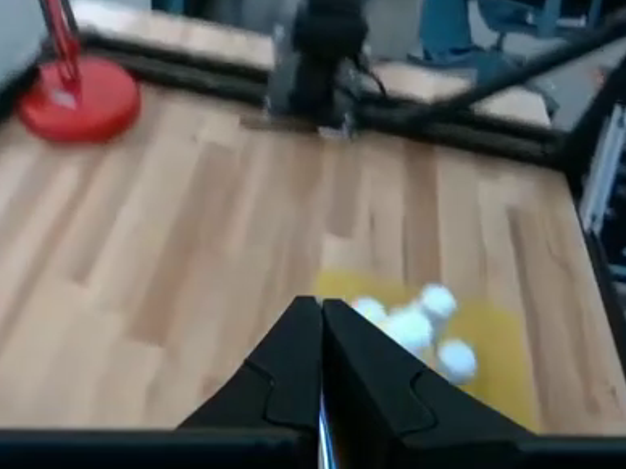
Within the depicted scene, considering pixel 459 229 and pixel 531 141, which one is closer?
pixel 459 229

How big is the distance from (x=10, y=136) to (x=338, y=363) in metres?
0.645

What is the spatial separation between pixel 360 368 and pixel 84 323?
17.71 inches

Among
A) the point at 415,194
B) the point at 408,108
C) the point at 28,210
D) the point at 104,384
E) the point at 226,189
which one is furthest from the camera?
the point at 408,108

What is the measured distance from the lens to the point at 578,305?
0.597m

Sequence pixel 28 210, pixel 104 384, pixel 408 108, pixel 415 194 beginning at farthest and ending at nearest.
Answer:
pixel 408 108 → pixel 415 194 → pixel 28 210 → pixel 104 384

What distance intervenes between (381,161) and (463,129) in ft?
0.454

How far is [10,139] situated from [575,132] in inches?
27.89

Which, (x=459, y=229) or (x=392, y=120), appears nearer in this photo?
(x=459, y=229)

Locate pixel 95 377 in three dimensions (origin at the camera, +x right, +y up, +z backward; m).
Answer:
(-0.187, -0.124, -0.433)

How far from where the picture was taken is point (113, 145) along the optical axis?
62.0 cm

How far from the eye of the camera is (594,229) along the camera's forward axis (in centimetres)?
67.9

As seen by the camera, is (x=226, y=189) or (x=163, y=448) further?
(x=226, y=189)

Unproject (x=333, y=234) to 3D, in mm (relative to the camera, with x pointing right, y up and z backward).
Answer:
(21, 0, -594)

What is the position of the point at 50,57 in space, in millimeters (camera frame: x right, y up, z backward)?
(-340, 230, -650)

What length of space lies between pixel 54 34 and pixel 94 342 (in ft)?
1.215

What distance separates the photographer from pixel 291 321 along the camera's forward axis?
3.66 inches

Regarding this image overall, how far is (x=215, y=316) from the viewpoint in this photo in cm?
49.6

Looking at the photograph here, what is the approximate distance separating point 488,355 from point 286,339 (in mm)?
489

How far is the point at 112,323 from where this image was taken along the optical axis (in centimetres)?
46.9

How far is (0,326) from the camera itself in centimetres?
44.4

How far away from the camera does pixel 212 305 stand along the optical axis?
1.650 feet

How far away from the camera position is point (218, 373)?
459 millimetres
